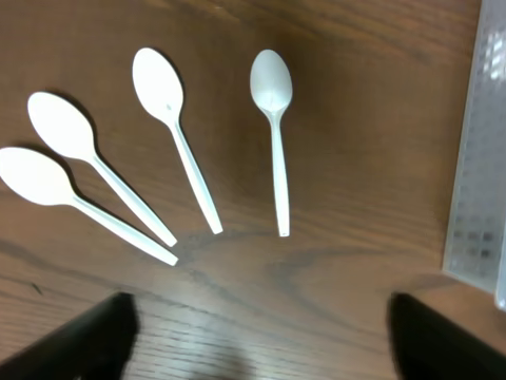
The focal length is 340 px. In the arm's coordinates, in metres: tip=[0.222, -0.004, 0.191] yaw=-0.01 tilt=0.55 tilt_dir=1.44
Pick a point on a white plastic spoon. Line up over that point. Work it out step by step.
White plastic spoon: pixel (271, 78)
Where the gripper would land: (240, 250)
Error right in the picture ≈ 0.025 m
Error up in the picture ≈ 0.152 m
Picture right, in the arm's axes = (cos(yaw), sin(yaw)) = (cos(-0.01), sin(-0.01)) = (1.000, -0.010)
Picture up, in the arm's axes = (-sin(yaw), cos(yaw)) = (0.010, 1.000)
Move = error right × picture right + error up × picture up = 0.025 × (1.000, -0.010) + 0.152 × (0.010, 1.000) = (0.027, 0.152) m
New position = tip + move = (0.222, -0.004) + (0.027, 0.152) = (0.249, 0.148) m
Distance to move = √(0.027² + 0.152²) = 0.154 m
Already lined up (within 0.02 m)? 0.154 ≥ 0.02, so no
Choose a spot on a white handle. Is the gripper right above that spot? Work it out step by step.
White handle: pixel (133, 236)
Where the gripper would land: (240, 250)
Error right in the picture ≈ -0.091 m
Error up in the picture ≈ 0.010 m
Picture right, in the arm's axes = (cos(yaw), sin(yaw)) = (cos(-0.01), sin(-0.01)) = (1.000, -0.010)
Picture up, in the arm's axes = (-sin(yaw), cos(yaw)) = (0.010, 1.000)
Move = error right × picture right + error up × picture up = -0.091 × (1.000, -0.010) + 0.010 × (0.010, 1.000) = (-0.091, 0.011) m
New position = tip + move = (0.222, -0.004) + (-0.091, 0.011) = (0.131, 0.007) m
Distance to move = √((-0.091)² + 0.011²) = 0.092 m
Lined up (within 0.02 m)? 0.092 ≥ 0.02, so no
